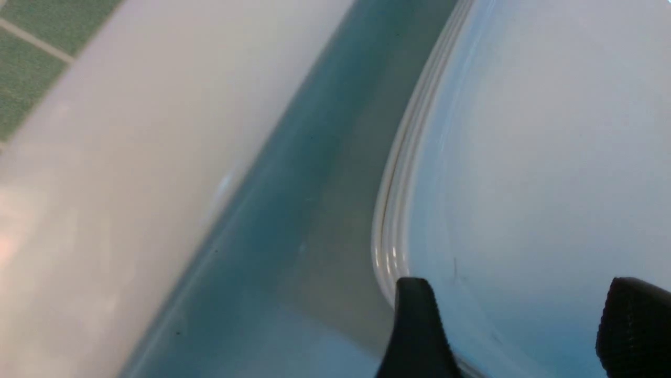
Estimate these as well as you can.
[request] Compare the depth of pixel [573, 149] and pixel [157, 130]; which is closer to the camera? Tell me briefly.
[reply] Pixel [157, 130], I think.
[request] How far is pixel [117, 46] from where the picture was taken (centimeters)? Tell me briefly.
[reply] Approximately 18.1 centimeters.
[request] Need depth of pixel [160, 133] from the camera. Report lengths in centimeters. Answer in a sentence.
[reply] Pixel [160, 133] sits about 18.2 centimeters away.
[request] If I drew a straight line from pixel [282, 198] to pixel [117, 46], how long would it be (centimeters)? Tell me briefly.
[reply] Close to 8.5 centimeters.
[request] Let me know the depth of pixel [282, 198]. Report lengths in centimeters. Tell me briefly.
[reply] 18.8 centimeters.
[request] how far away is pixel [333, 163] from the camera in this shot
Report lengths in centimeters. Answer in a sentence.
[reply] It's roughly 19.7 centimeters from the lens.
[request] How much distance separates the camera from pixel [15, 62] (centimeters)? Tell me briefly.
[reply] About 16.7 centimeters.
